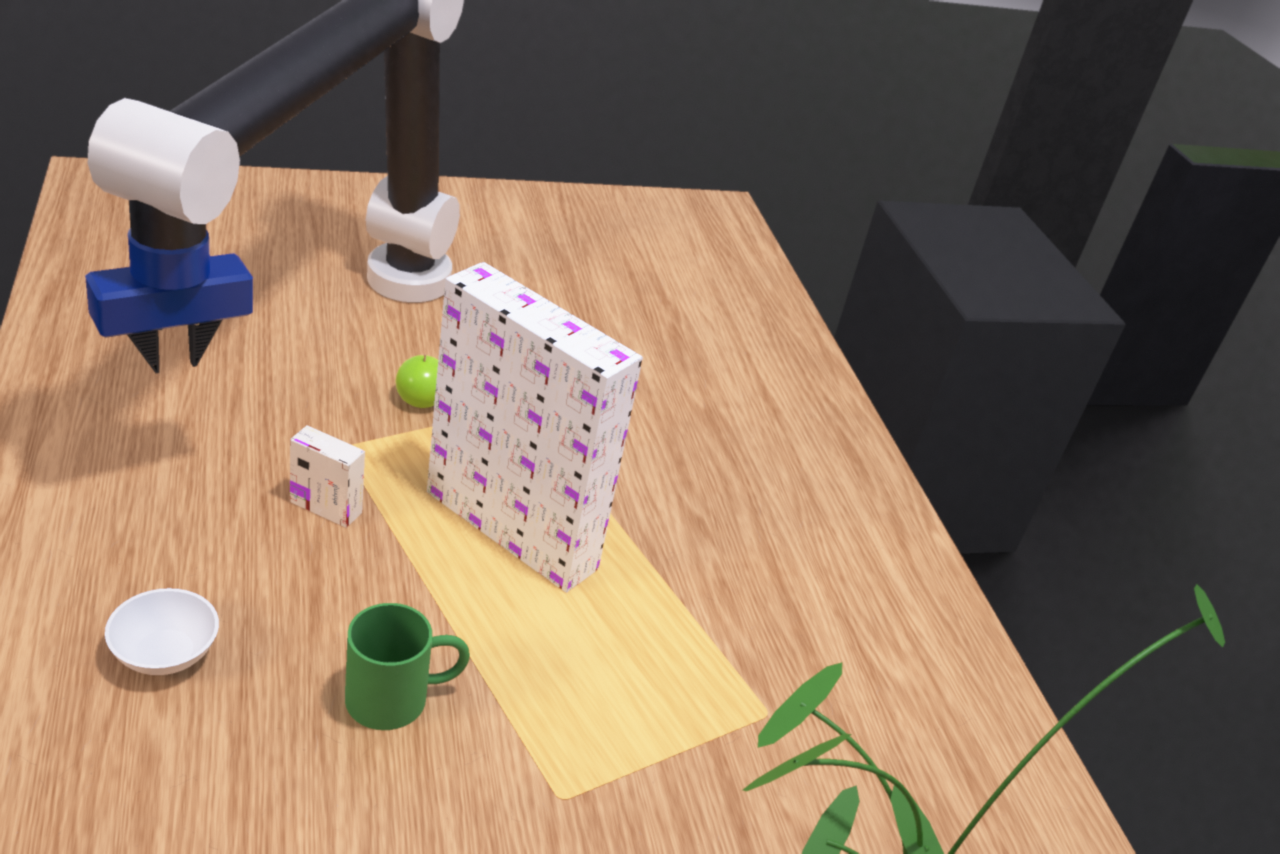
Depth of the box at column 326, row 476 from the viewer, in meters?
1.28 m from the camera.
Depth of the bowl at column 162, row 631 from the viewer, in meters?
1.16 m from the camera.
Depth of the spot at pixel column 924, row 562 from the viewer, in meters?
1.42 m from the camera.
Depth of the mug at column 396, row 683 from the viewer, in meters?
1.08 m from the camera.
